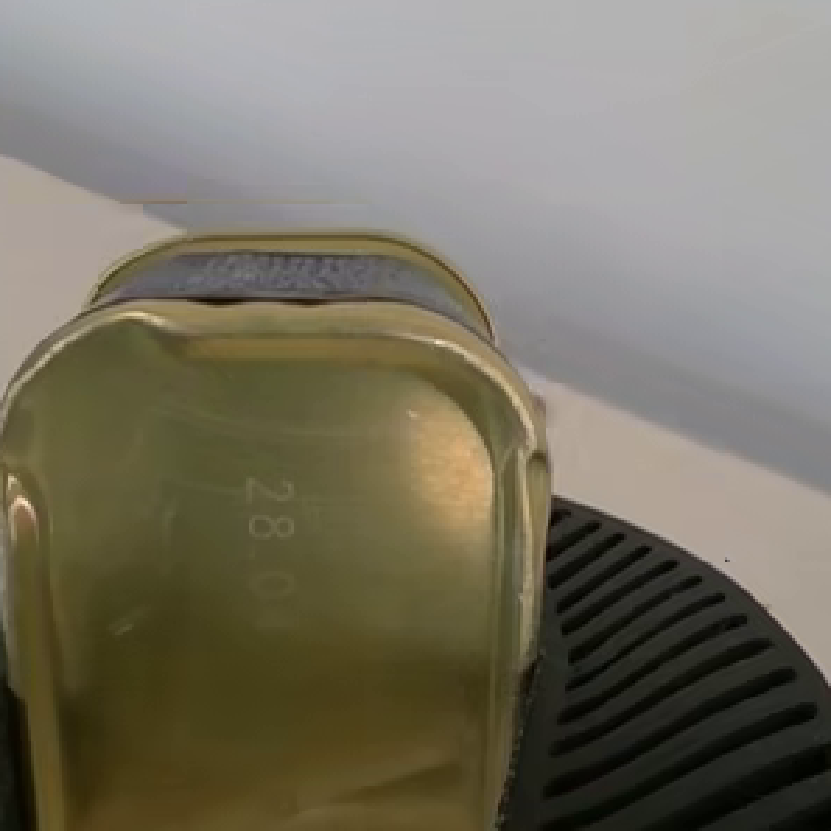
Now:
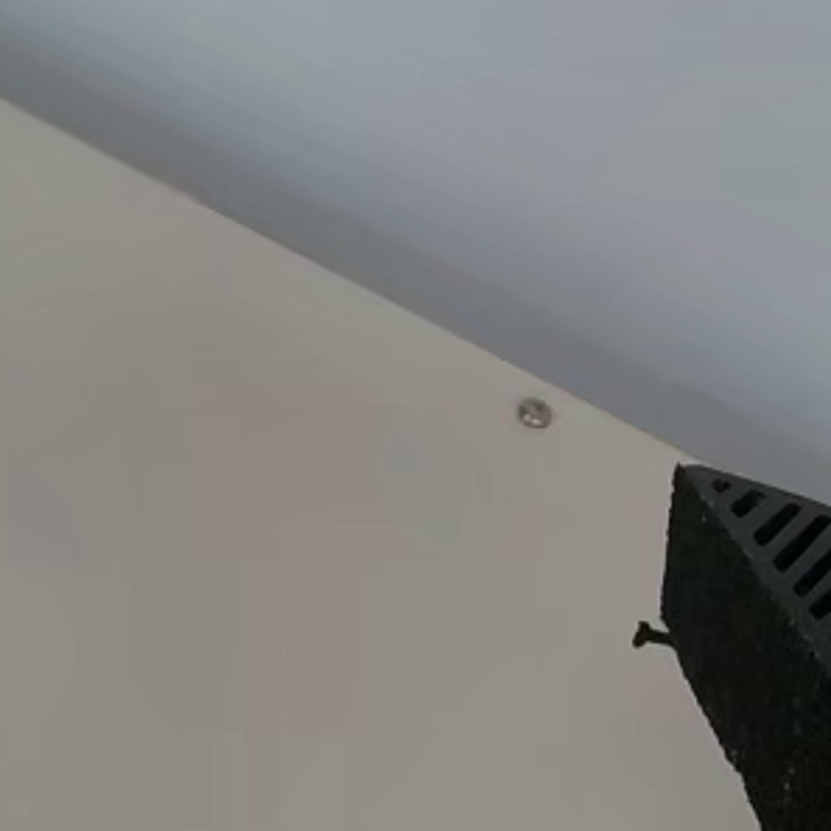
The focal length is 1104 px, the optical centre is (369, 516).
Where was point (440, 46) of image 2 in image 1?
[396, 37]
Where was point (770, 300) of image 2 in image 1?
[767, 266]
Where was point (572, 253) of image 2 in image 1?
[556, 239]
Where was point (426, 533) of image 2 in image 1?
hidden
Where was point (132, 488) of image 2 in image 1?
hidden
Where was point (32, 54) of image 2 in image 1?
[0, 97]
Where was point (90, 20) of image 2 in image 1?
[52, 56]
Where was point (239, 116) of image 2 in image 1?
[206, 135]
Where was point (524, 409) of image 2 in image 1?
hidden
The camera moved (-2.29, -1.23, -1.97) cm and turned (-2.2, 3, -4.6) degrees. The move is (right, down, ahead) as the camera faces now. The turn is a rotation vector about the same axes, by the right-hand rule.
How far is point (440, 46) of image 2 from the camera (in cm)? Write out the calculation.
Same point in image 1: (396, 37)
Lens distortion: small
With the camera's turn undone = (396, 37) rotated by (2.2, -3, 4.6) degrees = (379, -12)
Parallax in x = 379 - 440 = -61 px
Pixels from centre = 379 - 369 = 10 px
Depth = (focal length * move right - pixels from centre * move ahead) / parallax = (1104 * (-2.29) - 10 * (-1.97)) / (-61) = (-2528.16 - (-19.7)) / (-61) = -2508.46 / (-61) = 41.1 cm
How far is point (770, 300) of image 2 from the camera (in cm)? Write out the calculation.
Same point in image 1: (767, 266)
Lens distortion: small
With the camera's turn undone = (767, 266) rotated by (2.2, -3, 4.6) degrees = (726, 256)
Parallax in x = 726 - 770 = -44 px
Pixels from centre = 726 - 369 = 357 px
Depth = (focal length * move right - pixels from centre * move ahead) / parallax = (1104 * (-2.29) - 357 * (-1.97)) / (-44) = (-2528.16 - (-703.29)) / (-44) = -1824.87 / (-44) = 41.5 cm
